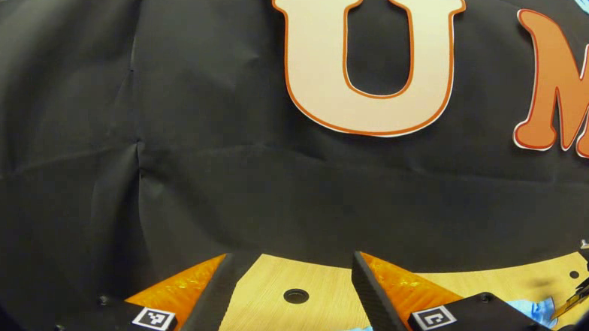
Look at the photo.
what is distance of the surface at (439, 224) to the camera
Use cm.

42 cm from the camera.

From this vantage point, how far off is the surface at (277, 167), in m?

It's 0.49 m away.

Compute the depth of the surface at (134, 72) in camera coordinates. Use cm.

The surface at (134, 72) sits about 42 cm away.

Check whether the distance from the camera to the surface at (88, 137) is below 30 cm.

No

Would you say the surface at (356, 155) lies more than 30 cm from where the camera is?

Yes

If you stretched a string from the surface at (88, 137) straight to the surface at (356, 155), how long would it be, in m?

0.53 m

